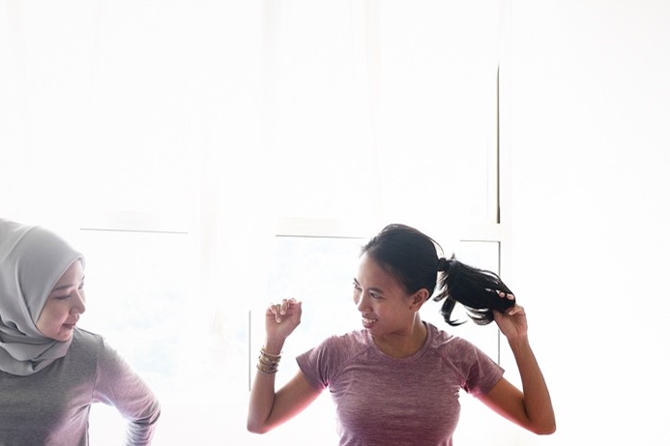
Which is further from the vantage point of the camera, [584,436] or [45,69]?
[584,436]

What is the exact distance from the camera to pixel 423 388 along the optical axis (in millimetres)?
2367

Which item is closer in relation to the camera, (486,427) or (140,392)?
(140,392)

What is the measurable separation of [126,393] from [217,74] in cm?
179

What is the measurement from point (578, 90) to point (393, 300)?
2.34 m

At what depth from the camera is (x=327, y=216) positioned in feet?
13.8

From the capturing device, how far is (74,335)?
7.55 ft

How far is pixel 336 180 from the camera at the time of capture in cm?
425

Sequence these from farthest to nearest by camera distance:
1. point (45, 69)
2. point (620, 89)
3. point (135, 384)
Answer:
1. point (620, 89)
2. point (45, 69)
3. point (135, 384)

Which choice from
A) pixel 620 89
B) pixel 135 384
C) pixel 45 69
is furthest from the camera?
pixel 620 89

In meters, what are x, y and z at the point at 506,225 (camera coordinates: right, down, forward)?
(0.81, 0.02, 4.60)

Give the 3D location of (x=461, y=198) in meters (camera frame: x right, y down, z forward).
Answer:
(0.59, -0.11, 4.48)

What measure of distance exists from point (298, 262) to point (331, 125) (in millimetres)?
637

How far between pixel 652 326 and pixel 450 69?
4.60ft

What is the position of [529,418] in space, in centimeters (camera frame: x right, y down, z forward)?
(50, 50, 242)

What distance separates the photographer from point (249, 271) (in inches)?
146

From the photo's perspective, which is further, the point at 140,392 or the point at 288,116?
the point at 288,116

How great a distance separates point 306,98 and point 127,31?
901mm

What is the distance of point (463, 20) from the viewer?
4369mm

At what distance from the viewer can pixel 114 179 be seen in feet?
12.5

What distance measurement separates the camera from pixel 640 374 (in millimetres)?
3926

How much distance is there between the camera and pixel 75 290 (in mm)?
2206

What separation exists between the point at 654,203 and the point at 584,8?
99cm
